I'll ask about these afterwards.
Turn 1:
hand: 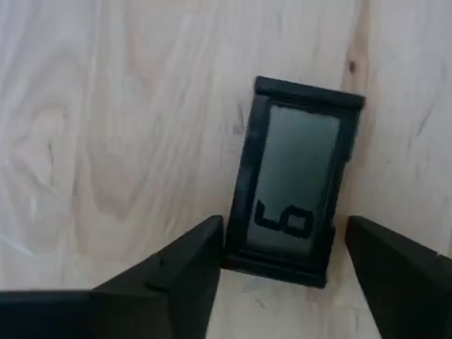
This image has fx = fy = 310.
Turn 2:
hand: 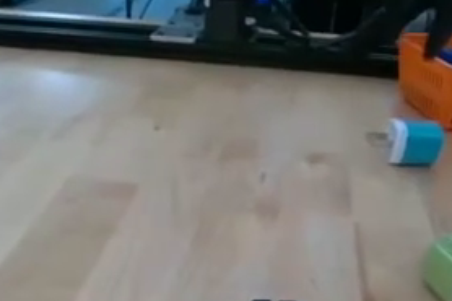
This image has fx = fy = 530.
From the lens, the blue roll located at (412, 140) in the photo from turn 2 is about 15 inches away.
